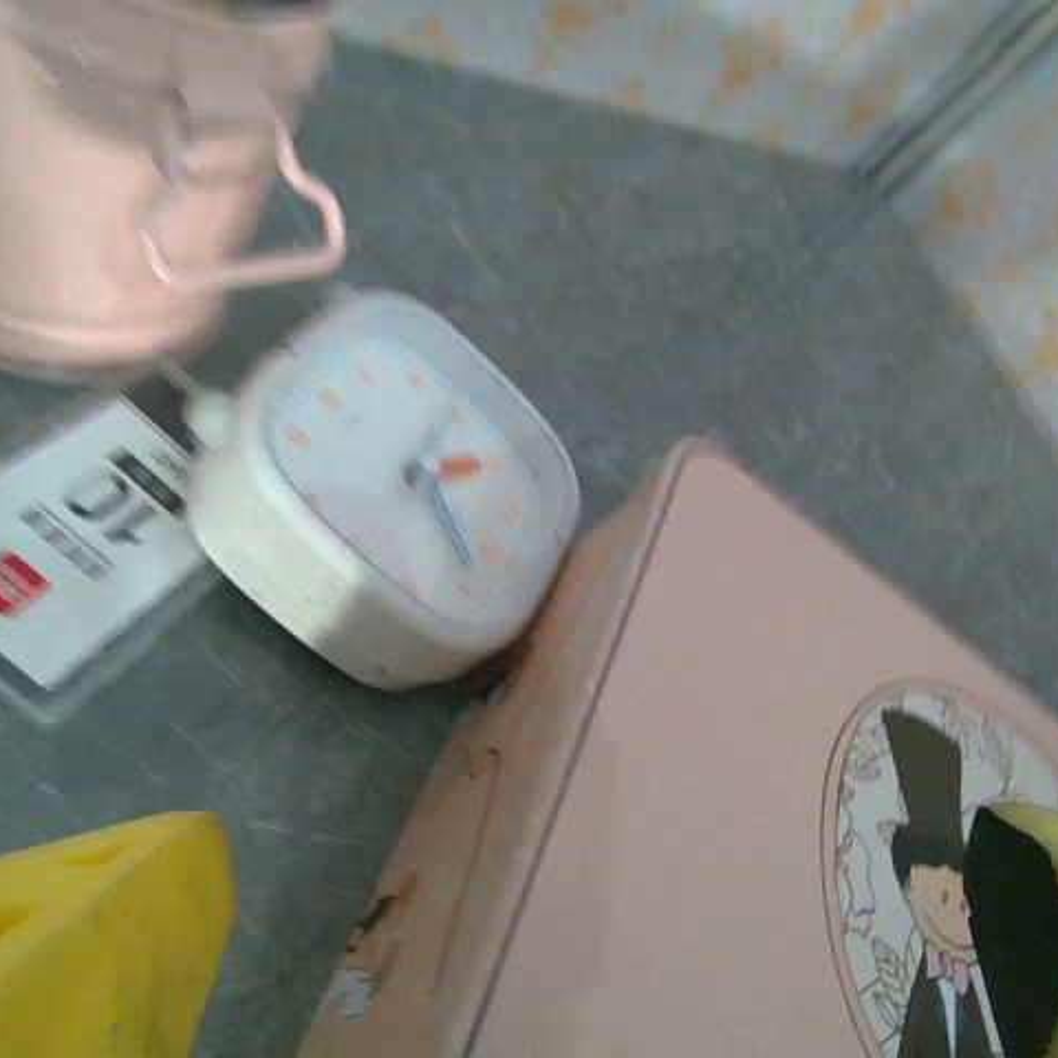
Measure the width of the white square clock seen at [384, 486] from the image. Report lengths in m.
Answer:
0.090 m
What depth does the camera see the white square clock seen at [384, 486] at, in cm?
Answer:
21.9 cm
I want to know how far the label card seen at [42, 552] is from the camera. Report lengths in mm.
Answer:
192 mm
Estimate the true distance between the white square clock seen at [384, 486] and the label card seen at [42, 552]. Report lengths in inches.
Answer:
3.0 in
